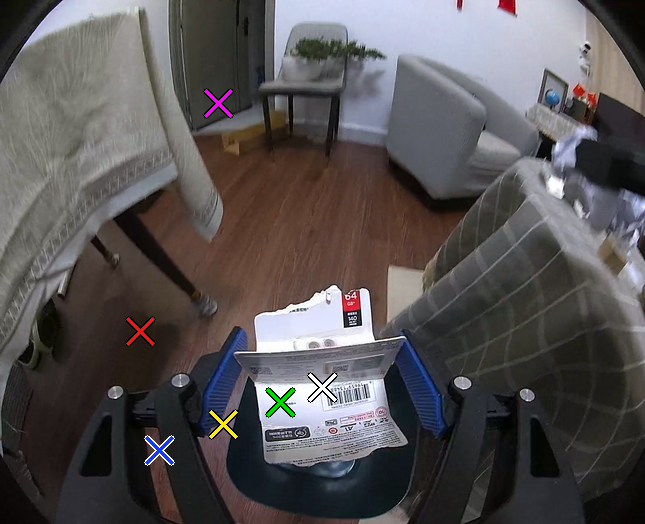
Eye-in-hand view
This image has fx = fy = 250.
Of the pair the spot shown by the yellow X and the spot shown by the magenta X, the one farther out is the spot shown by the magenta X.
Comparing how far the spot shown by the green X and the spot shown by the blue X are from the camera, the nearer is the spot shown by the green X.
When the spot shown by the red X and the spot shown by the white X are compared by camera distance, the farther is the spot shown by the red X.
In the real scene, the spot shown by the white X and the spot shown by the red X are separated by 73.3 cm, point to point.
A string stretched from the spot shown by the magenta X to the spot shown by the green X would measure 252.1 cm.
